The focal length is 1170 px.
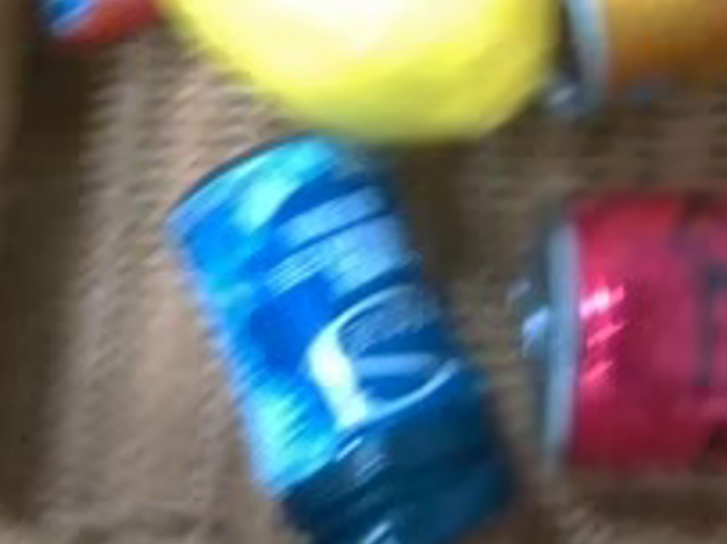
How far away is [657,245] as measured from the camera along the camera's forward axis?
0.221 metres

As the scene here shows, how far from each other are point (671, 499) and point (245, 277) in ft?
0.357

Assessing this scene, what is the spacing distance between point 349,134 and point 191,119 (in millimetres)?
68

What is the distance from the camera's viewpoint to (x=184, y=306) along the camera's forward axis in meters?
0.277

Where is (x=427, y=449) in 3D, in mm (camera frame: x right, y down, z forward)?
(12, 34, 223)

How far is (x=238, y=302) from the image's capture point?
9.05 inches

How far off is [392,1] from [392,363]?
6.7cm

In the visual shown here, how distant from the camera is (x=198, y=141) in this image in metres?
0.284

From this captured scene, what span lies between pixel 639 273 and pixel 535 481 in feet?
0.214

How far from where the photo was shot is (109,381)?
0.273 metres

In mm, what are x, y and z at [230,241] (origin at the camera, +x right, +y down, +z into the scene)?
(-27, -6, 230)

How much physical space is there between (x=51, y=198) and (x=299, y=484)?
10.5cm

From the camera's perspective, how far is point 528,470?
26.4 cm

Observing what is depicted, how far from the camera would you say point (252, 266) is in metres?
0.229

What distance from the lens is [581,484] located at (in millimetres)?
263

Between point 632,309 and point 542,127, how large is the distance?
73 mm

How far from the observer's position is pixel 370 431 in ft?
0.728

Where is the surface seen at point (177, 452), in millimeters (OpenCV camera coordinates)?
(-44, 43, 269)
